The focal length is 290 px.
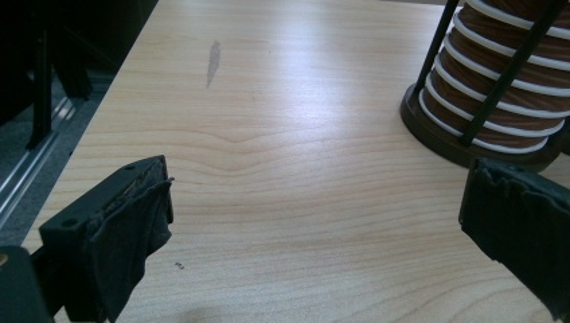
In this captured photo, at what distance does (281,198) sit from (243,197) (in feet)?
0.07

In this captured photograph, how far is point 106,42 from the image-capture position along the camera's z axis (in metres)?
1.33

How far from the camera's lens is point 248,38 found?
30.5cm

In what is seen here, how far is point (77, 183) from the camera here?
0.15 metres

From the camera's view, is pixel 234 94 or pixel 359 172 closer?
pixel 359 172

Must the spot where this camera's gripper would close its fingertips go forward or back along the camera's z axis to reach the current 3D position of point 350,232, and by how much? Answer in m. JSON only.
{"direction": "forward", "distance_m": 0.032}

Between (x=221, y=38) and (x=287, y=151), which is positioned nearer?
(x=287, y=151)

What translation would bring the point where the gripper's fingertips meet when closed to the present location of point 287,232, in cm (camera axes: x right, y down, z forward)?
(-0.9, 2.7, 2.8)

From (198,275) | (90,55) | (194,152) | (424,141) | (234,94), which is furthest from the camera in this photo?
(90,55)

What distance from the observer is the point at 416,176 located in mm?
179

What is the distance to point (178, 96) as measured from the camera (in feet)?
0.71

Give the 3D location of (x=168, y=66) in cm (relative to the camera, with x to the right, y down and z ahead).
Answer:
(-9.9, -8.1, 24.8)

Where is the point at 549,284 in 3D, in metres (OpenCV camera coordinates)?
(0.059, 0.027, 0.065)

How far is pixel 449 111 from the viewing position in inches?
7.36

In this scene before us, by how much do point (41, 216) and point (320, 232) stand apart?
0.12 m

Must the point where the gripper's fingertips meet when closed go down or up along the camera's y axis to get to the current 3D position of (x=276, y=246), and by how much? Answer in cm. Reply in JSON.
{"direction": "down", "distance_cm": 3.2}

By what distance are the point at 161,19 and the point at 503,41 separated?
1.042ft

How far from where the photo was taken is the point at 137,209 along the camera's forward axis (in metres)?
0.07

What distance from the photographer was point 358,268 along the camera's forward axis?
5.17 inches

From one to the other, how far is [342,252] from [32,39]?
53.86 inches

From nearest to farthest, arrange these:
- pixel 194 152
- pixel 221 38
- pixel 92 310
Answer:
1. pixel 92 310
2. pixel 194 152
3. pixel 221 38

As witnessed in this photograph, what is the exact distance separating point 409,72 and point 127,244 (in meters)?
0.29

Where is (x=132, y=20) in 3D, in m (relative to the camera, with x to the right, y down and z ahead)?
(-0.669, -0.617, 1.268)

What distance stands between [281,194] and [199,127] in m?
0.08

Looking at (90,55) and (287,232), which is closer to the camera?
(287,232)

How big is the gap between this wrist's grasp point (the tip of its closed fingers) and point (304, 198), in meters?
0.05

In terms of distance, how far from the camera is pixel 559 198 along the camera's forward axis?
63mm
